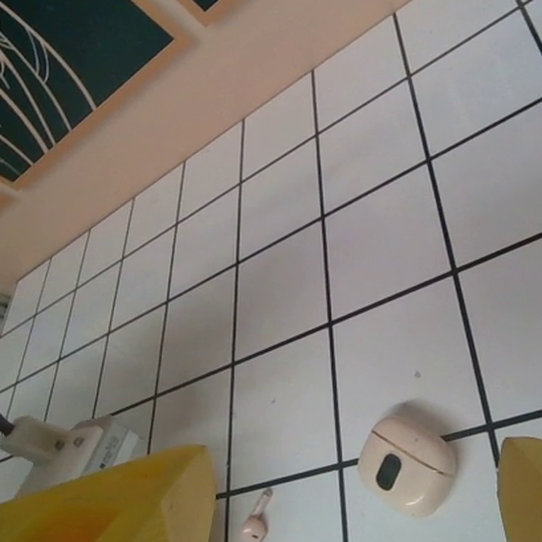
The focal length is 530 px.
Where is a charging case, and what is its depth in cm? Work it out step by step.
Pixel: (408, 465)
Edges: (365, 446), (450, 488)
Apparent size = √((450 - 365)² + (488 - 446)²) = 95 px
Physical size ≈ 5.2 cm
Depth = focal length × physical size / apparent size = 530 × 5.2 / 95 = 29.0 cm
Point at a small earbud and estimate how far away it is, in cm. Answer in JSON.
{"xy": [255, 529], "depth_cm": 33.5}
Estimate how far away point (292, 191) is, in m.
0.477
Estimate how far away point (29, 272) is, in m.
0.806
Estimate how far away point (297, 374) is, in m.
0.379
